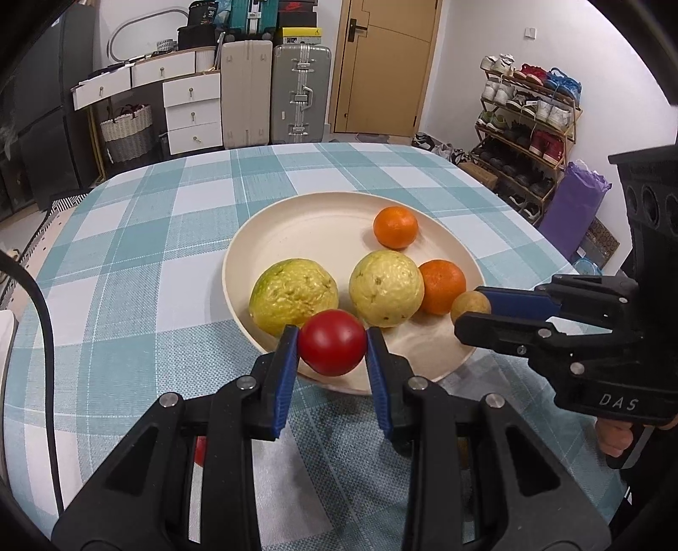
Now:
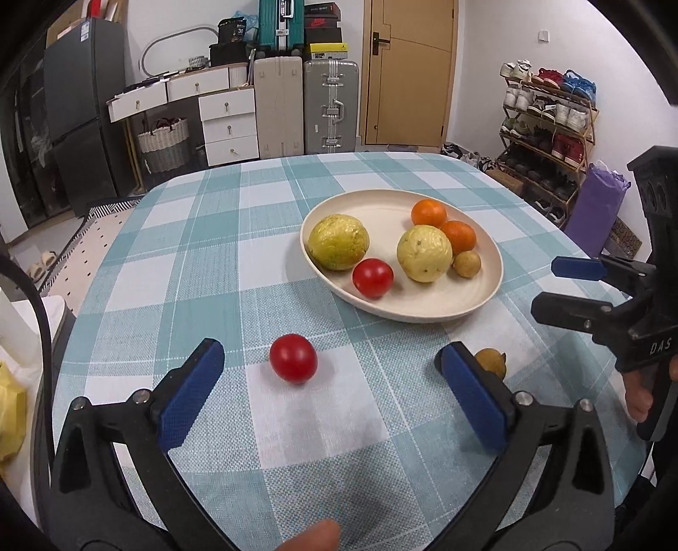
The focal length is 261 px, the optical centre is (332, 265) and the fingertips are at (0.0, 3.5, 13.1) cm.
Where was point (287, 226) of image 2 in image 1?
[220, 241]
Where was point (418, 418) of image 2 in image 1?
[367, 507]
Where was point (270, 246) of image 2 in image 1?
[196, 268]
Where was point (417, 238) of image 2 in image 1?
[376, 274]
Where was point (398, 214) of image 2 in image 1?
[358, 223]
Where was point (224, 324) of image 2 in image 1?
[138, 379]
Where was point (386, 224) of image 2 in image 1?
[343, 236]
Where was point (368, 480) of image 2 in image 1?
out of view
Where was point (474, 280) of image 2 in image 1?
[448, 320]
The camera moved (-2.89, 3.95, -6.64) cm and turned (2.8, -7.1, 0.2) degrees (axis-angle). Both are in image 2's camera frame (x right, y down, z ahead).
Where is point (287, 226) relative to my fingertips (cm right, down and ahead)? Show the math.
In image 1: (220, 241)
Lens distortion: too large to triangulate
Depth by eye ≈ 34.6 cm
Right of the camera = (x − centre x) × depth / focal length = (287 − 332) × 34.6 / 261 = -6.0 cm
Down from the camera = (y − centre y) × depth / focal length = (226 − 265) × 34.6 / 261 = -5.2 cm
Offset = (right, down, depth) − fingertips = (-6.0, -5.2, 34.6) − (0.0, 3.5, 13.1) = (-6.0, -8.7, 21.5) cm
Between the fingers? no
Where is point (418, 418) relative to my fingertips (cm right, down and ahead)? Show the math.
In image 1: (367, 507)
Lens distortion: too large to triangulate
Depth by eye ≈ 16.2 cm
Right of the camera ≈ 6.4 cm
Down from the camera ≈ 11.4 cm
Offset = (right, down, depth) − fingertips = (6.4, 11.4, 16.2) − (0.0, 3.5, 13.1) = (6.4, 7.9, 3.1) cm
Between the fingers? no
